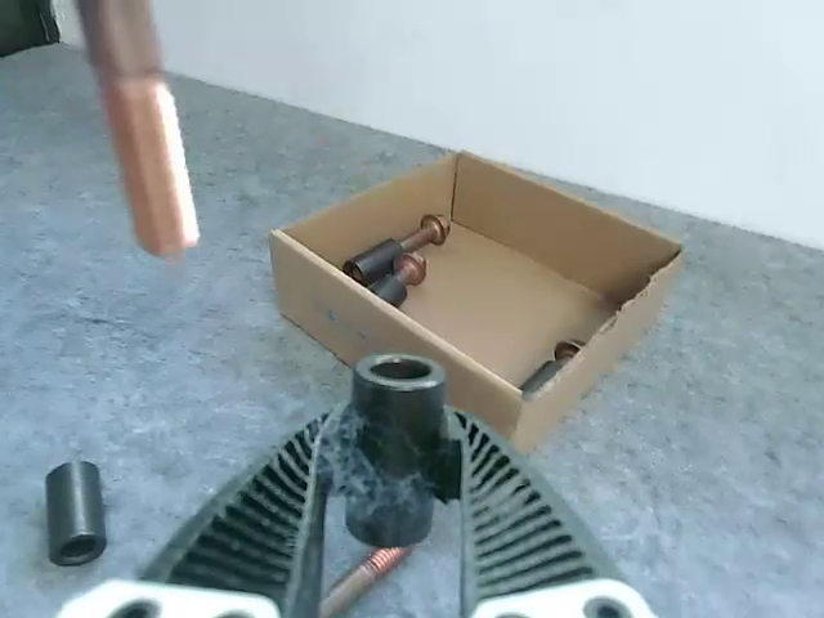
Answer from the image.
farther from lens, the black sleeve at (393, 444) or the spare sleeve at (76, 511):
The spare sleeve
